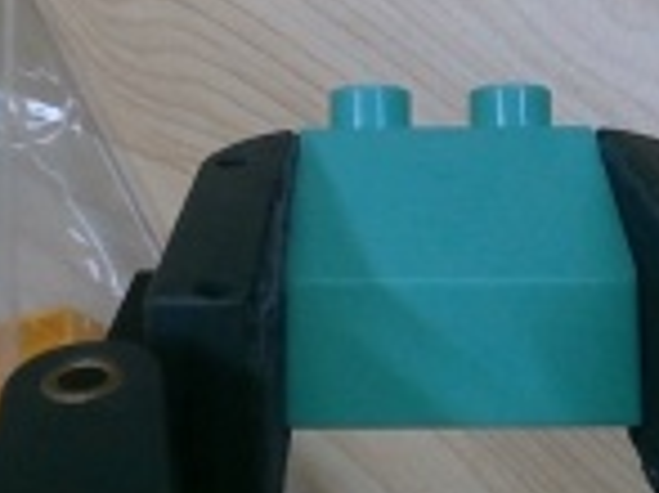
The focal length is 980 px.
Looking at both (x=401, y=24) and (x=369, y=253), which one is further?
(x=401, y=24)

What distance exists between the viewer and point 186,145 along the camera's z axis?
229mm

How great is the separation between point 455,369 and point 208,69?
0.16 m

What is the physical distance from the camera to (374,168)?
9.6cm

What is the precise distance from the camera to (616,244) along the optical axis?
0.288 feet

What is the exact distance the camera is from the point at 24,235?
0.755 ft

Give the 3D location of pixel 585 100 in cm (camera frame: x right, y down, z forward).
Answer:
(5.8, -3.3, 21.5)

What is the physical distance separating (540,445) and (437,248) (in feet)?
0.41

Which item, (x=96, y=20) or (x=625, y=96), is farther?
(x=96, y=20)

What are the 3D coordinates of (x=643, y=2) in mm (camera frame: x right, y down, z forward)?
(73, -56, 218)

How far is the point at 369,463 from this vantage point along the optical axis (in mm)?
205

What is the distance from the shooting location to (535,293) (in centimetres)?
8.4

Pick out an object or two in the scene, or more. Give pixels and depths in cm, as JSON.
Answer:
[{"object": "teal two-stud brick", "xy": [459, 298], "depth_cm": 8.3}]

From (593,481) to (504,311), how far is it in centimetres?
12.6

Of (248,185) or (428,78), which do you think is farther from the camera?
(428,78)

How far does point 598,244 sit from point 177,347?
0.04 meters

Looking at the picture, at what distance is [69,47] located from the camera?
9.47 inches

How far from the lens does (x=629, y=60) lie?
21.5 centimetres
